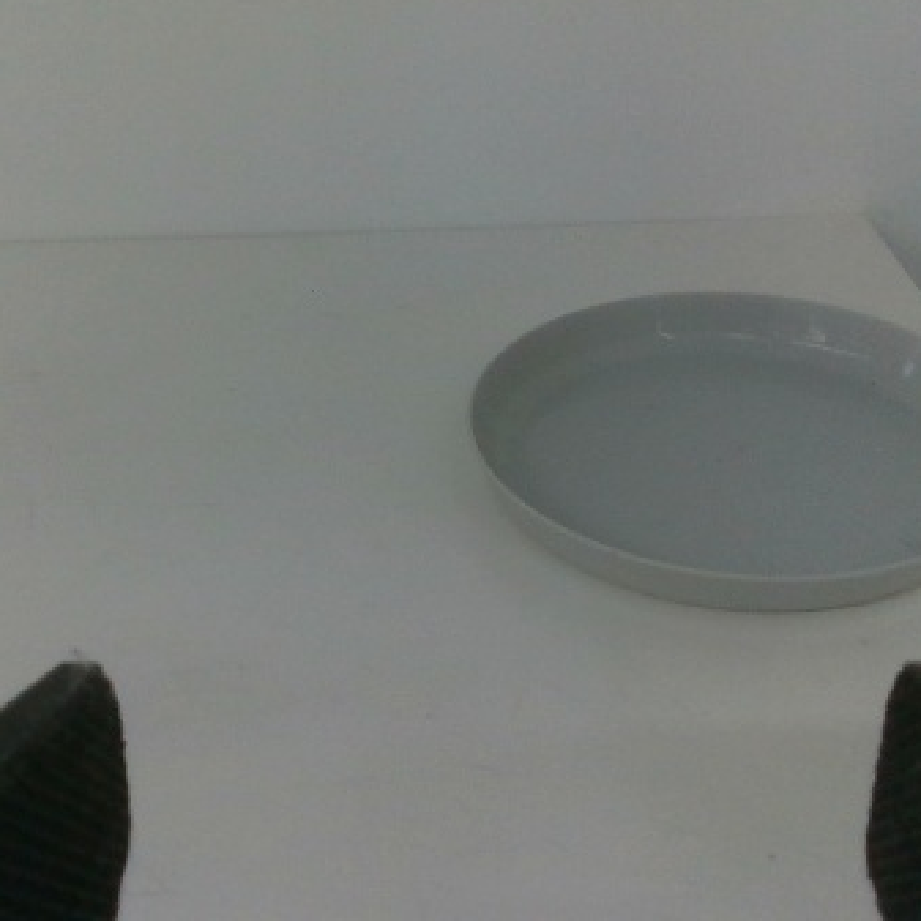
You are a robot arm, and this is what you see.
is the grey bowl at (739, 444) left of the jaws
[A] Yes
[B] No
B
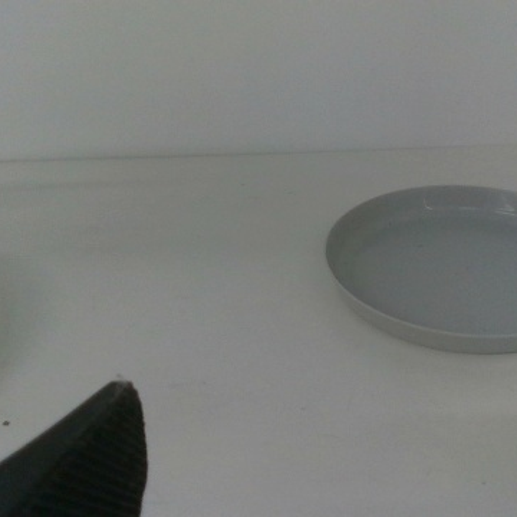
is the grey bowl at (468, 266) left of the jaws
[A] Yes
[B] No
B
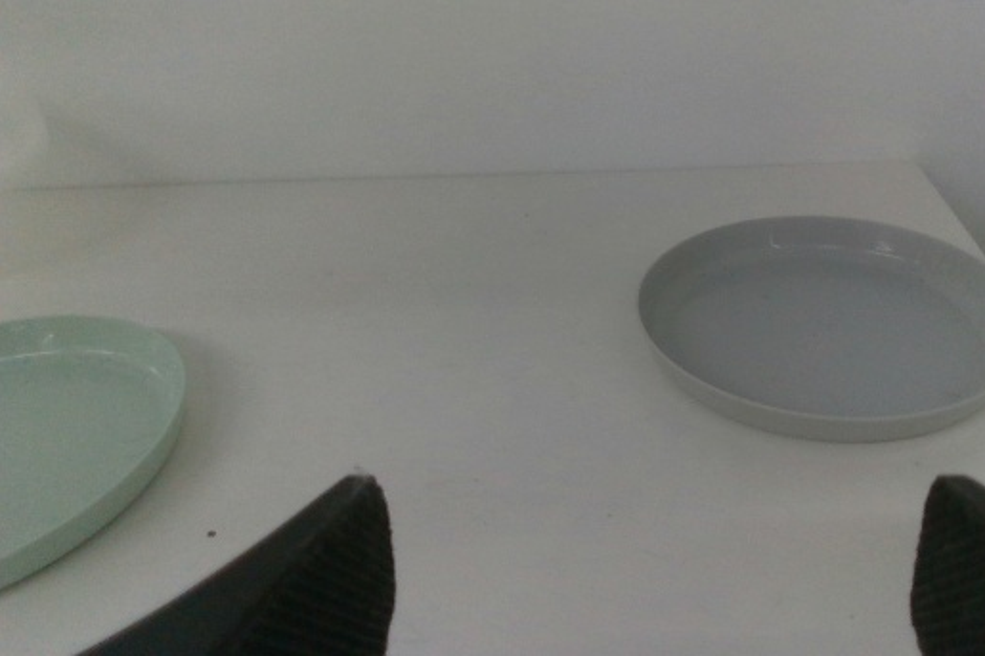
is the light grey bowl at (832, 322) left of the jaws
[A] No
[B] Yes
A
